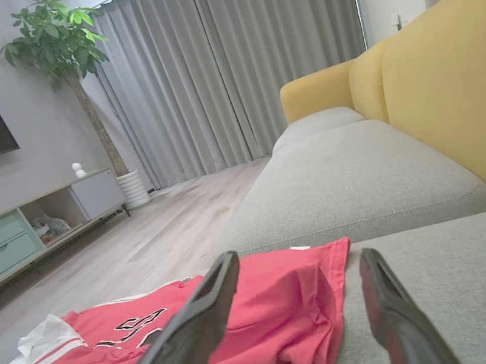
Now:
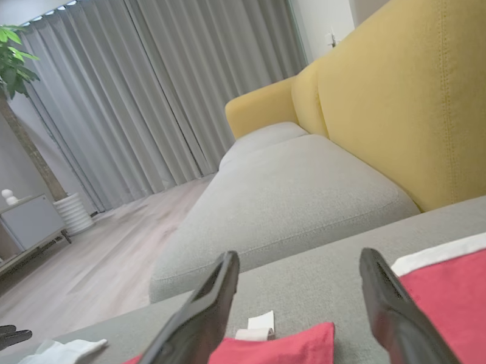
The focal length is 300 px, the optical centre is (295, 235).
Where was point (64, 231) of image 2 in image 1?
[124, 204]
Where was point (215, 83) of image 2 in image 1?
[271, 66]
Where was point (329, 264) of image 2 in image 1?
[413, 252]
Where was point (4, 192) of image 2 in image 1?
[74, 165]
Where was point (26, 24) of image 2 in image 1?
[98, 7]
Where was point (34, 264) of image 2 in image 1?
[97, 233]
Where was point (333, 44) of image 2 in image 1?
[398, 24]
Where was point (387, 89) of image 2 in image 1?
[474, 69]
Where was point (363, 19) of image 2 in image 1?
out of view
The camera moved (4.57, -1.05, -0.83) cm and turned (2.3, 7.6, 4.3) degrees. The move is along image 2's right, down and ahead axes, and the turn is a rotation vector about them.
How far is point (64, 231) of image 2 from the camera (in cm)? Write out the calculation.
Same point in image 1: (124, 204)
Lens distortion: small
Without the rotation = (124, 204) rotated by (-2.3, -7.6, -4.3) degrees = (66, 229)
Shift in x = 66 - 64 = 2 px, too small to triangulate
Estimated depth ~ 265.2 cm
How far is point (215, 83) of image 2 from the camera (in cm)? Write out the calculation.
Same point in image 1: (271, 66)
Lens distortion: small
Without the rotation = (271, 66) rotated by (-2.3, -7.6, -4.3) degrees = (219, 82)
Shift in x = 219 - 215 = 4 px, too small to triangulate
Estimated depth ~ 317.8 cm
